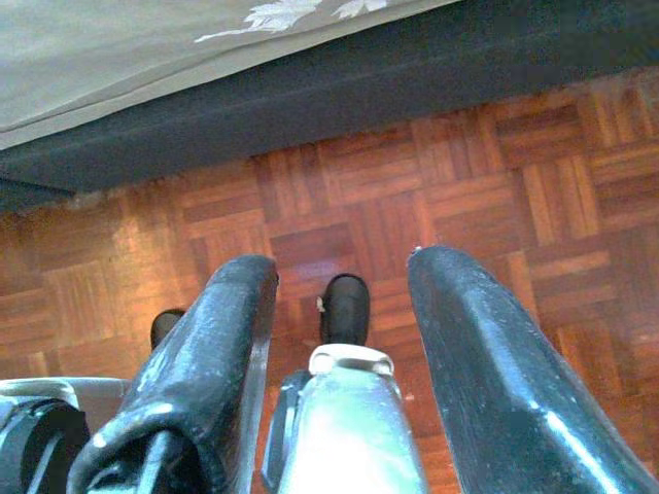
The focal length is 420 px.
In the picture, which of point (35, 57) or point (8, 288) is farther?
point (8, 288)

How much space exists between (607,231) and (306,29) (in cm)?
60.8

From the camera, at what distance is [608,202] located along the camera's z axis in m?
0.68

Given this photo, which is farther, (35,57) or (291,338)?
(291,338)

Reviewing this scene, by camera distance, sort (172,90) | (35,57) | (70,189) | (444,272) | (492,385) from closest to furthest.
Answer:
(492,385) < (444,272) < (35,57) < (172,90) < (70,189)

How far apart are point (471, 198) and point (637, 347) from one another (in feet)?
1.22

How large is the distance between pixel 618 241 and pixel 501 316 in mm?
760

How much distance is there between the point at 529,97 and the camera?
67.2 cm

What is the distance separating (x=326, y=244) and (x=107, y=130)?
366 mm

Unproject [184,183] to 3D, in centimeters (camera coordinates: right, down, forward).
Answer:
(-23.9, -9.6, 69.6)

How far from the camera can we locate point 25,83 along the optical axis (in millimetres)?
321

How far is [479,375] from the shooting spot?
0.206ft

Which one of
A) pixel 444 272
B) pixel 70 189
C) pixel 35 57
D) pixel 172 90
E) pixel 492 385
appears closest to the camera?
pixel 492 385

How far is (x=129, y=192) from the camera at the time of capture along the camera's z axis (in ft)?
2.29

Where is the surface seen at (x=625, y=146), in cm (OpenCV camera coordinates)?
(48.8, -15.4, 67.0)

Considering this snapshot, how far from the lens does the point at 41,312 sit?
71.2 cm

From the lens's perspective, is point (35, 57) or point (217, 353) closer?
point (217, 353)

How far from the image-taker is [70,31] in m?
0.28

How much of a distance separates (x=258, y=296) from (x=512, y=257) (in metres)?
0.68

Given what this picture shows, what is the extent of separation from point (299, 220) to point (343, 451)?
20.87 inches

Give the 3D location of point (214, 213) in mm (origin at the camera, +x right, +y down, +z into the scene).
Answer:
(-189, -46, 697)

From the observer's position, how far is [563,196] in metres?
0.68

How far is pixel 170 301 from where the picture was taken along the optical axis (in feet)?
2.31
